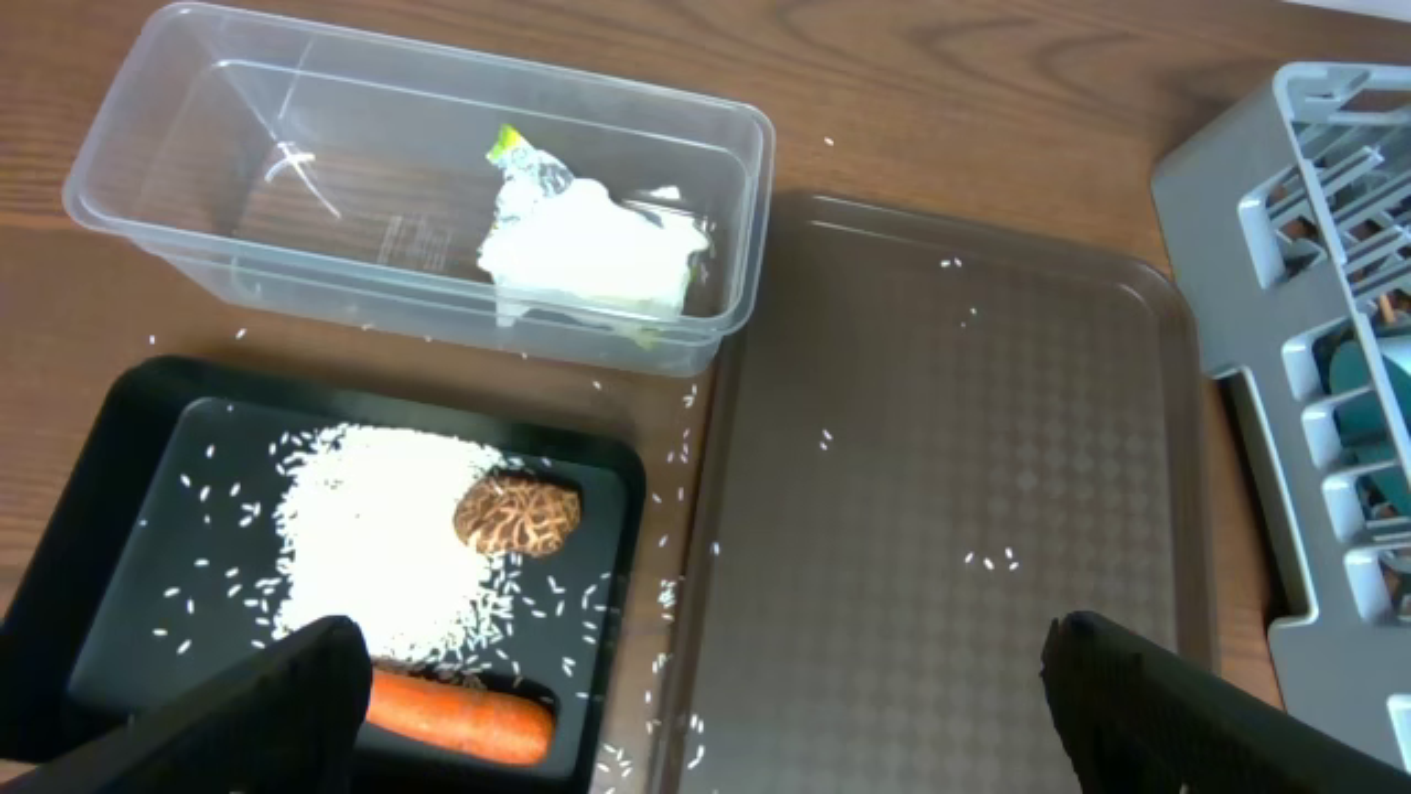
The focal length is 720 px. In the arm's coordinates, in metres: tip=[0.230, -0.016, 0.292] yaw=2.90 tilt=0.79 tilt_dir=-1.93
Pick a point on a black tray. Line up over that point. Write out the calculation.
Black tray: at (91, 671)
Where the gripper would land: (639, 645)
Gap right in the image ≈ -0.263 m
Gap up in the image ≈ -0.016 m
Image right, in the arm's axes = (cos(yaw), sin(yaw)) = (cos(2.90), sin(2.90)) = (-0.971, 0.239)
Image up, in the arm's axes = (-sin(yaw), cos(yaw)) = (-0.239, -0.971)
Move = gap right × image right + gap up × image up = -0.263 × (-0.971, 0.239) + (-0.016) × (-0.239, -0.971) = (0.259, -0.047) m
Goal = tip + move = (0.230, -0.016) + (0.259, -0.047) = (0.489, -0.063) m
Distance to move = √(0.259² + (-0.047)²) = 0.263 m
Already lined up (within 0.02 m)? 0.263 ≥ 0.02, so no
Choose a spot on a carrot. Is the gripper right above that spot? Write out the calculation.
Carrot: at (492, 726)
Where the gripper would land: (639, 645)
Gap right in the image ≈ -0.067 m
Gap up in the image ≈ -0.037 m
Image right, in the arm's axes = (cos(yaw), sin(yaw)) = (cos(2.90), sin(2.90)) = (-0.971, 0.239)
Image up, in the arm's axes = (-sin(yaw), cos(yaw)) = (-0.239, -0.971)
Move = gap right × image right + gap up × image up = -0.067 × (-0.971, 0.239) + (-0.037) × (-0.239, -0.971) = (0.074, 0.020) m
Goal = tip + move = (0.230, -0.016) + (0.074, 0.020) = (0.304, 0.004) m
Distance to move = √(0.074² + 0.020²) = 0.077 m
Lined up (within 0.02 m)? 0.077 ≥ 0.02, so no
